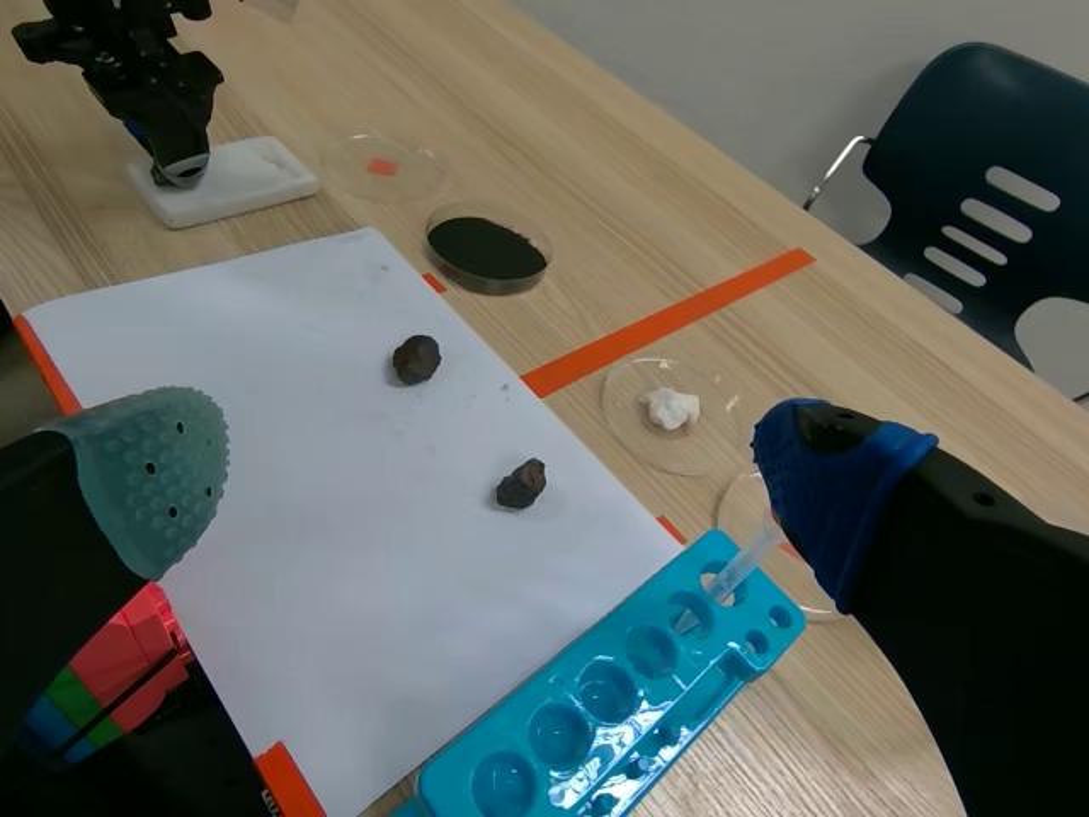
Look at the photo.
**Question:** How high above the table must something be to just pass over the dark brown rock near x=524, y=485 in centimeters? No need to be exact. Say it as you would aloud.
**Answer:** two centimetres

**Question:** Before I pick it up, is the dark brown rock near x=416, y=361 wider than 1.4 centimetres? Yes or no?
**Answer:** yes

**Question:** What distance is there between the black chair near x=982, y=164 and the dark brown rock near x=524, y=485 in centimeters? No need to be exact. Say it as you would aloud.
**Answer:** one hundred one centimetres

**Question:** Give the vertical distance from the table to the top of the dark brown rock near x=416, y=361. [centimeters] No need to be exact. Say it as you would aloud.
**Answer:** two centimetres

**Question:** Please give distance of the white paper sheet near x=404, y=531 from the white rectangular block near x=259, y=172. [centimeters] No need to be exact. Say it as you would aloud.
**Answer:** twenty-eight centimetres

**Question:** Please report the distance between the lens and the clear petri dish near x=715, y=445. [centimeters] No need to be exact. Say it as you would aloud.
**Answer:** forty centimetres

